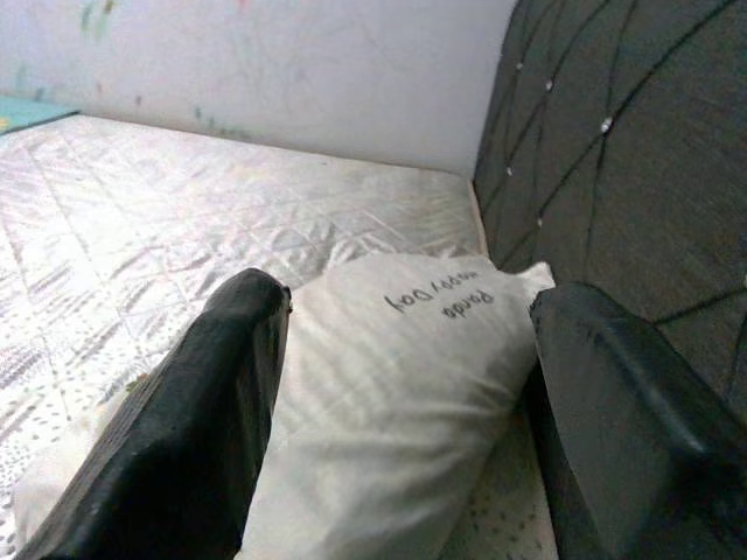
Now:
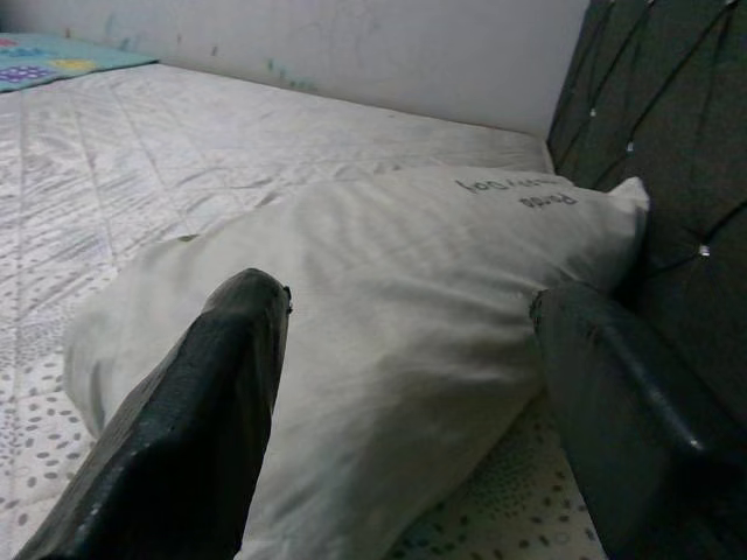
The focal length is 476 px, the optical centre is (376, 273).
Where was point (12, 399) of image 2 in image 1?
out of view
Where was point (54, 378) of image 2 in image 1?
[5, 539]
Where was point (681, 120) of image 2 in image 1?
[575, 221]
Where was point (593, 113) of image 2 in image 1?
[509, 172]
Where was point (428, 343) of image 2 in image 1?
[367, 503]
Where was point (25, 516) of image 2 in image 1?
out of view
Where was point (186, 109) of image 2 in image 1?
[114, 173]
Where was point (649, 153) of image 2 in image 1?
[554, 239]
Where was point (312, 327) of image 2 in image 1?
[263, 509]
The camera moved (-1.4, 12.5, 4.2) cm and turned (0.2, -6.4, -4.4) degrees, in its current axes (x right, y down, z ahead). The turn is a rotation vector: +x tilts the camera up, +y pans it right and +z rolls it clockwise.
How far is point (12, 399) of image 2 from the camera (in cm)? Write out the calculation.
In image 1: out of view, so can't triangulate
Depth ≈ 40.5 cm
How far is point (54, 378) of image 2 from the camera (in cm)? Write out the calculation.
In image 1: (5, 539)
Lens distortion: small
With the camera's turn undone = (5, 539) rotated by (-0.2, 6.4, 4.4) degrees = (66, 496)
Shift in y = 496 − 378 = 118 px
Pixels from centre = 496 − 273 = 223 px
Depth = (focal length × move down − pixels from centre × move ahead) ÷ shift = (476 × 12.5 − 223 × 4.2) ÷ 118 = (5950 − 936.6) ÷ 118 = 5013.4 ÷ 118 = 42.5 cm
